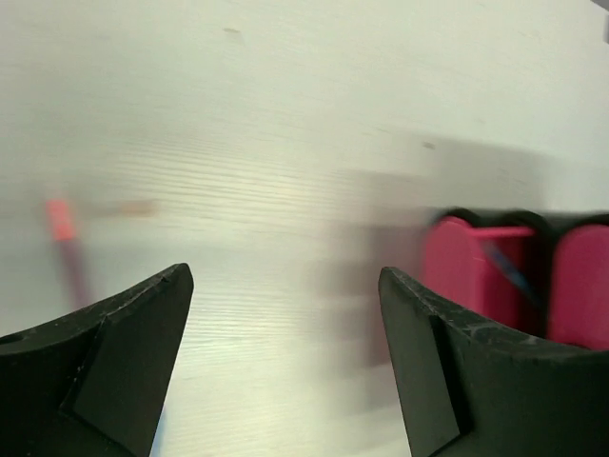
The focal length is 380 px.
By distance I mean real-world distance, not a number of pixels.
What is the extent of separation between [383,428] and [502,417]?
348 mm

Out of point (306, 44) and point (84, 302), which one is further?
point (306, 44)

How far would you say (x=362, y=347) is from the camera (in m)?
0.35

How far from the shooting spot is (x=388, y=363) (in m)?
0.36

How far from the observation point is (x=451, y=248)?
9.86 inches

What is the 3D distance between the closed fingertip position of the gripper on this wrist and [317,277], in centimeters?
17.4

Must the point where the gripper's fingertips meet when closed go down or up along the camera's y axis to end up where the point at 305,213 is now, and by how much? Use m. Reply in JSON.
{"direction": "up", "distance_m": 0.032}

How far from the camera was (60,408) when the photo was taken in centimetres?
7.0

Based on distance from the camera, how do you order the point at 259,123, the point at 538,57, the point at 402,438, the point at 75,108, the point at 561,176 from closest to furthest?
the point at 75,108 → the point at 259,123 → the point at 402,438 → the point at 538,57 → the point at 561,176

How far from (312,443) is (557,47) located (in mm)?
503

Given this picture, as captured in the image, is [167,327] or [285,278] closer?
[167,327]

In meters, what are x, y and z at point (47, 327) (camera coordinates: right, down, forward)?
(-0.058, 0.022, 0.085)

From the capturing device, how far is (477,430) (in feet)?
0.23

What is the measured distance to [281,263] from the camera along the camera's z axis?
30.6 cm

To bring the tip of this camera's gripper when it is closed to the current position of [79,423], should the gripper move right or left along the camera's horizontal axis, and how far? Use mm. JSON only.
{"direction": "left", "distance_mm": 40}

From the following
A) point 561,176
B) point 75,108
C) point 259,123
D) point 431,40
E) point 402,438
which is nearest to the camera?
point 75,108

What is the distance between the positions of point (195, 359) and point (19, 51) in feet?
0.76

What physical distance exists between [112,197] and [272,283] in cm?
13.4

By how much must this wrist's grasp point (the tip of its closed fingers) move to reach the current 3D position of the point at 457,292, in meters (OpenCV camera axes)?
(0.112, 0.024, 0.098)

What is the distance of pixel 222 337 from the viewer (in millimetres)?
291

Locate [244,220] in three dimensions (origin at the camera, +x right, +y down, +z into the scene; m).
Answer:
(-0.041, -0.009, 0.290)

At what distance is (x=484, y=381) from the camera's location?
65 millimetres

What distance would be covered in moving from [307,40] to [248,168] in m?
0.12

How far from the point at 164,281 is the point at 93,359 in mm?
43

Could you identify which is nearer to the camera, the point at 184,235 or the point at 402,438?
the point at 184,235

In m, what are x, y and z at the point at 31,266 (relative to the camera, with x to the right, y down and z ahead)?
(-0.169, 0.022, 0.235)

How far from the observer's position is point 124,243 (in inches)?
10.08
